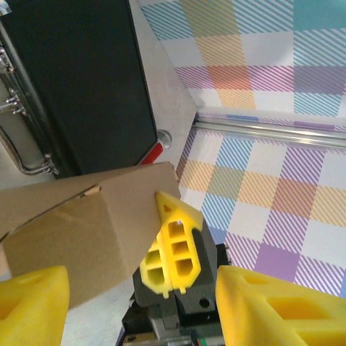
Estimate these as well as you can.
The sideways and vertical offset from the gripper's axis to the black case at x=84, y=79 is seven centimetres left and two centimetres up.
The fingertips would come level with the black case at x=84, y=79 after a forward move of thirty centimetres.
